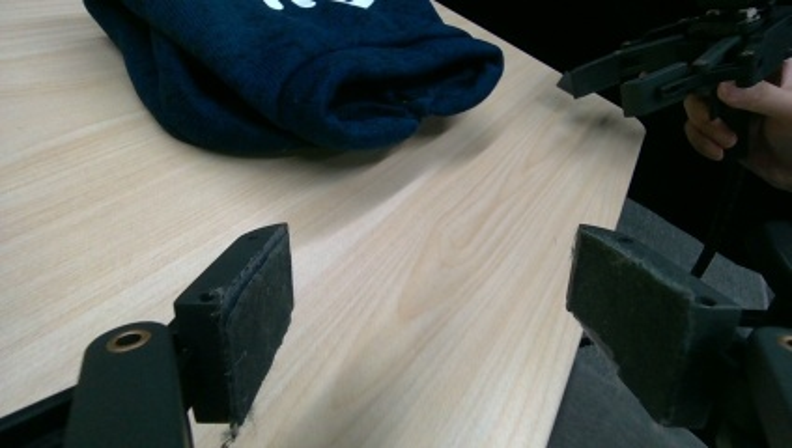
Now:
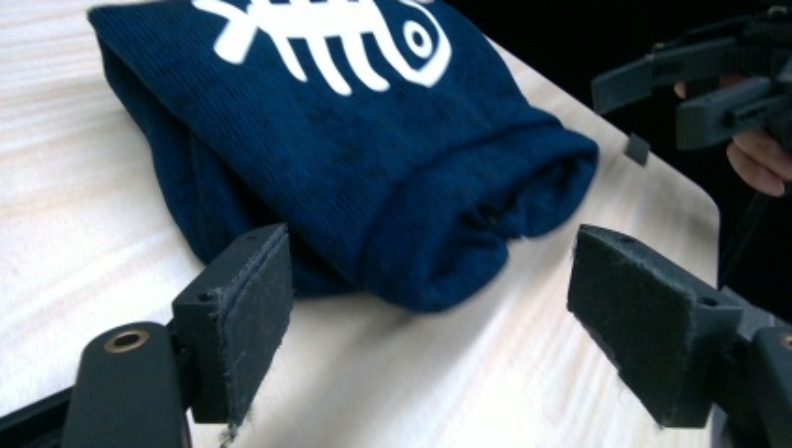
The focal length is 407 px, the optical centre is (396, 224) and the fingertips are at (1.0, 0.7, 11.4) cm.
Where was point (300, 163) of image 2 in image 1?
[233, 38]
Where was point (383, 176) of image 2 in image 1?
[299, 48]
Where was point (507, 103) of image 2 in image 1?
[420, 19]
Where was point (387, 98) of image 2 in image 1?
[312, 11]
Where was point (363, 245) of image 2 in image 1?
[280, 90]
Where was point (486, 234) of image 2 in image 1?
[396, 107]
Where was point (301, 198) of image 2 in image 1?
[233, 60]
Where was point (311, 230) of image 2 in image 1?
[241, 82]
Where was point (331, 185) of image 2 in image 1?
[257, 54]
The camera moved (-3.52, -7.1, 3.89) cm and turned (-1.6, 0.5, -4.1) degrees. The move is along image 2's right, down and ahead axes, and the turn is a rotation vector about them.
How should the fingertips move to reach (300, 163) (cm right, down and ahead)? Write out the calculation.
Match in image 1: (233, 38)
Lens distortion: small
Without the rotation = (233, 38) rotated by (1.6, -0.5, 4.1) degrees = (241, 12)
Disparity in y = 12 - 163 = -151 px
Pixels from centre = 12 - 224 = -212 px
Depth = (focal length * move down - pixels from centre * move ahead) / disparity = (407 * (-7.1) - (-212) * 3.89) / (-151) = (-2889.7 - (-824.68)) / (-151) = -2065.02 / (-151) = 13.7 cm
Right of the camera = (x - centre x) * depth / focal length = (300 - 396) * 13.7 / 407 = -3.2 cm
Down from the camera = (y - centre y) * depth / focal length = (163 - 224) * 13.7 / 407 = -2.1 cm
Offset = (right, down, depth) - fingertips = (-3.2, -2.1, 13.7) - (1.0, 0.7, 11.4) = (-4.2, -2.8, 2.3) cm
Between the fingers? no
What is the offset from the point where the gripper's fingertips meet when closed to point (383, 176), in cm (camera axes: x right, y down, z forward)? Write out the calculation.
Match in image 1: (299, 48)
Lens distortion: small
Without the rotation = (299, 48) rotated by (1.6, -0.5, 4.1) degrees = (307, 27)
Disparity in y = 27 - 176 = -149 px
Pixels from centre = 27 - 224 = -197 px
Depth = (focal length * move down - pixels from centre * move ahead) / disparity = (407 * (-7.1) - (-197) * 3.89) / (-149) = (-2889.7 - (-766.33)) / (-149) = -2123.37 / (-149) = 14.3 cm
Right of the camera = (x - centre x) * depth / focal length = (383 - 396) * 14.3 / 407 = -0.5 cm
Down from the camera = (y - centre y) * depth / focal length = (176 - 224) * 14.3 / 407 = -1.7 cm
Offset = (right, down, depth) - fingertips = (-0.5, -1.7, 14.3) - (1.0, 0.7, 11.4) = (-1.5, -2.4, 2.9) cm
Between the fingers? no
